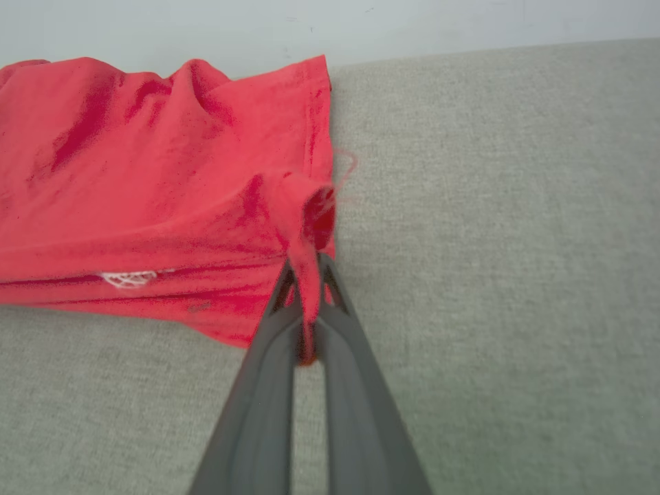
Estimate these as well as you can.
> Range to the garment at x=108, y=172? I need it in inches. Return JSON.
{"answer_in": 8.3}
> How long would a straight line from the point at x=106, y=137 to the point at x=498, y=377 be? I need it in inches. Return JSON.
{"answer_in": 11.3}
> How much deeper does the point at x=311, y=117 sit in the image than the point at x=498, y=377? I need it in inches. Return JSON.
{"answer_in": 3.5}
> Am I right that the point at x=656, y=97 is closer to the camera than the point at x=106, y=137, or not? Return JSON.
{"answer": true}
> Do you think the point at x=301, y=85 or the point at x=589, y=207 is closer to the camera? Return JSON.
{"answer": "point at x=589, y=207"}
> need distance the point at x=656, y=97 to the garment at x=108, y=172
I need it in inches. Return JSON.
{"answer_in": 13.5}
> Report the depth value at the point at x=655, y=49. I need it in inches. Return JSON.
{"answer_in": 9.2}
